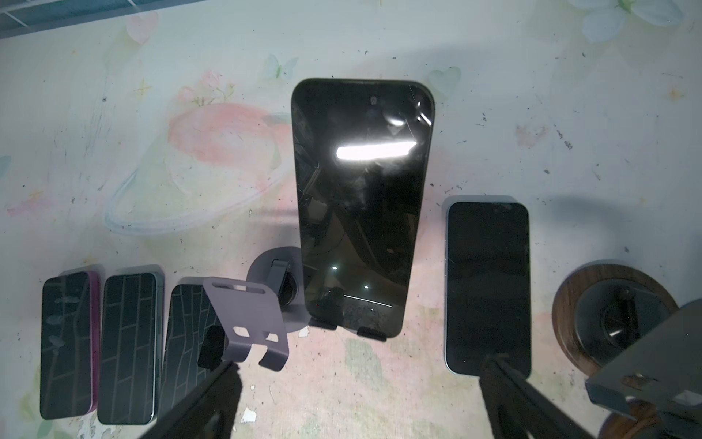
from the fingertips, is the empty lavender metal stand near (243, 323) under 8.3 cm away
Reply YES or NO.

NO

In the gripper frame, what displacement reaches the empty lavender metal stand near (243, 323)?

9.3 cm left, 7.2 cm down, 9.2 cm forward

